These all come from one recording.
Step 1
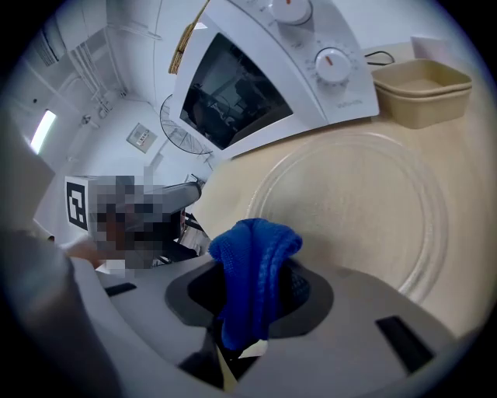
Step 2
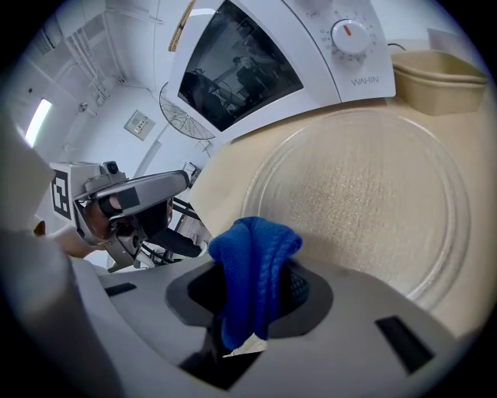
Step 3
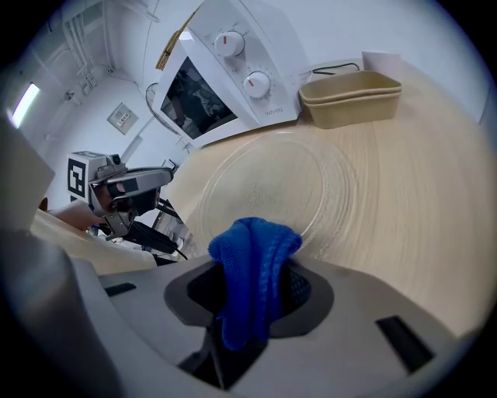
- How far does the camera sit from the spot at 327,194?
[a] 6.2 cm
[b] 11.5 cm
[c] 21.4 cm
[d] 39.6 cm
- [b] 11.5 cm
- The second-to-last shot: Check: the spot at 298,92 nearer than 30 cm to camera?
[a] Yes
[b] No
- [a] Yes
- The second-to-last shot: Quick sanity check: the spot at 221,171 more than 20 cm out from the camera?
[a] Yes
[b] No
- [a] Yes
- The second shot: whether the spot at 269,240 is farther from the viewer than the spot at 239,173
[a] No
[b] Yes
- [a] No
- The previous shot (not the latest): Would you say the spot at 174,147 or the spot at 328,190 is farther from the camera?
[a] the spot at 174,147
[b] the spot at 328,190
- [a] the spot at 174,147
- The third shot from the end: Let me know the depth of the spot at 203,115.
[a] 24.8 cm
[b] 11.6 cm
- [a] 24.8 cm
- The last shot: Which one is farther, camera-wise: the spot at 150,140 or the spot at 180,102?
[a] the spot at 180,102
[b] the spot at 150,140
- [b] the spot at 150,140
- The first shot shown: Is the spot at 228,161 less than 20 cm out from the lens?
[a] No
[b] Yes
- [a] No
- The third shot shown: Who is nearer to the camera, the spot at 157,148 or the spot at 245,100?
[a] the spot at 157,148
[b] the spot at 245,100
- [b] the spot at 245,100
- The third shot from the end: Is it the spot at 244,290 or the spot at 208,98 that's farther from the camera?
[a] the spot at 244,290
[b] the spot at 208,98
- [b] the spot at 208,98
